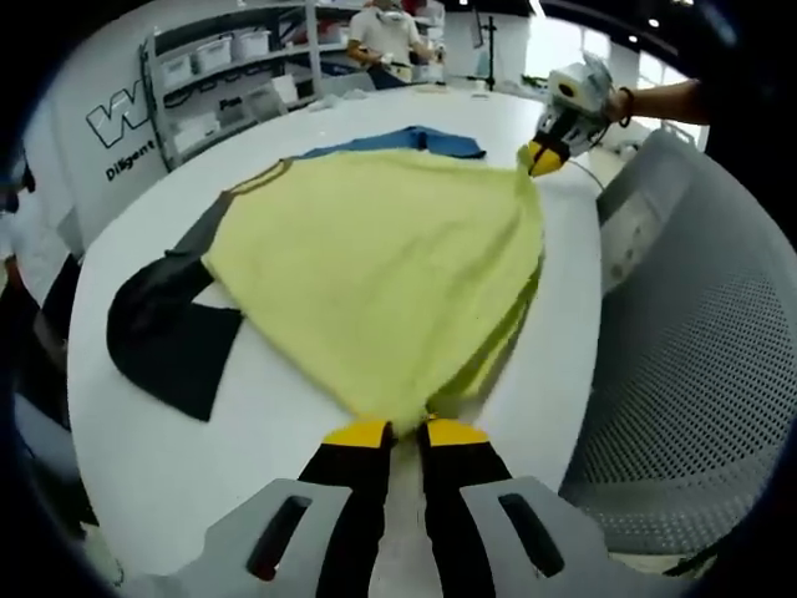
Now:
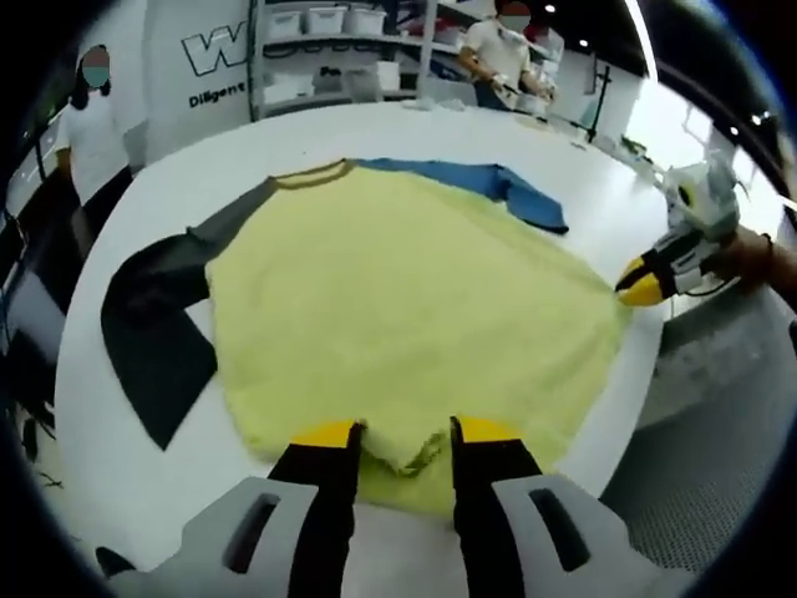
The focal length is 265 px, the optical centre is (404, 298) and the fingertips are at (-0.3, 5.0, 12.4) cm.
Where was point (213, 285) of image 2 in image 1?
[214, 268]
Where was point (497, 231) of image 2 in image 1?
[427, 168]
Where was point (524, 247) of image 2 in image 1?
[453, 172]
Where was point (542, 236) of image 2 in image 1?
[465, 162]
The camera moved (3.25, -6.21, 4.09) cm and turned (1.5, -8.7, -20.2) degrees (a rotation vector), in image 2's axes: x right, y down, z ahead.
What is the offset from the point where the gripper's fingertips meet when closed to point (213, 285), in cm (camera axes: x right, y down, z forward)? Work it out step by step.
Same point in image 1: (214, 268)
Lens distortion: large, but it mostly cancels out here
Without the rotation = (214, 268) rotated by (-1.5, 8.7, 20.2) degrees = (288, 226)
Parallax in x = 288 - 213 = 75 px
Pixels from centre = 288 - 404 = -116 px
Depth = (focal length * move right - pixels from centre * move ahead) / parallax = (265 * 3.25 - (-116) * 4.09) / 75 = (861.25 - (-474.44)) / 75 = 1335.69 / 75 = 17.8 cm
Right of the camera: about -15.8 cm
Down from the camera: about -1.1 cm
From the fingertips = (right, down, depth) - fingertips = (-15.8, -1.1, 17.8) - (-0.3, 5.0, 12.4) = (-15.5, -6.1, 5.4) cm
If I closed now, would that point be between the fingertips? no
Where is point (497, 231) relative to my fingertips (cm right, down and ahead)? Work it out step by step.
Same point in image 1: (427, 168)
Lens distortion: too large to triangulate
Depth: about 27.5 cm
Right of the camera: about 10.3 cm
Down from the camera: about -7.5 cm
From the fingertips = (right, down, depth) - fingertips = (10.3, -7.5, 27.5) - (-0.3, 5.0, 12.4) = (10.6, -12.5, 15.1) cm
If I closed now, would that point be between the fingertips? no
